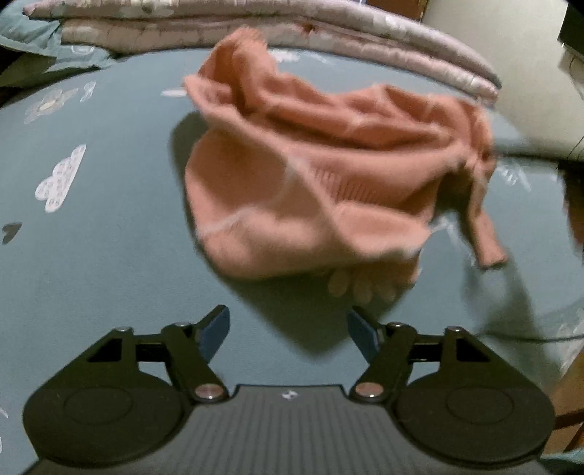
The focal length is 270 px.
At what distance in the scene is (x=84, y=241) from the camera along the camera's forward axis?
0.218 metres

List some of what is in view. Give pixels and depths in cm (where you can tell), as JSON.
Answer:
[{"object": "salmon-pink knitted garment", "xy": [310, 175]}, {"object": "blue-grey bed sheet", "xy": [110, 256], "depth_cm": 21.6}]

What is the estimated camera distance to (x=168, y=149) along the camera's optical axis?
309 mm

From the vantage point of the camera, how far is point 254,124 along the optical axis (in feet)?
1.028

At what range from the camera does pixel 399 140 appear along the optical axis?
299mm

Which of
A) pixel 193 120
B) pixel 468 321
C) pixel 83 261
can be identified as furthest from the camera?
pixel 193 120

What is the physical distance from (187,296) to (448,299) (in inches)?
10.17

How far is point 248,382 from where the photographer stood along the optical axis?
0.596 feet

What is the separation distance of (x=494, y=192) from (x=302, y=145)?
0.384m

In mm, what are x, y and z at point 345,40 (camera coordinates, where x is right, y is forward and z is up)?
(172, 640, 625)

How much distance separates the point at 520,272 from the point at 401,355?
0.372m

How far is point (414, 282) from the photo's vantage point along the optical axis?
0.254 metres

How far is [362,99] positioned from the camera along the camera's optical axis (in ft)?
1.227

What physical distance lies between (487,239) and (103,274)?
44.1 centimetres

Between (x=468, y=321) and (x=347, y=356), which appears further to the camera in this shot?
(x=468, y=321)

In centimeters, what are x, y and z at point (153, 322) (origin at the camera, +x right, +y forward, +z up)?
(-10.9, 19.3, -6.1)

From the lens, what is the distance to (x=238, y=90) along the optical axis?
31.3cm

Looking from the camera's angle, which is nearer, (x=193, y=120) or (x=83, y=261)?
(x=83, y=261)
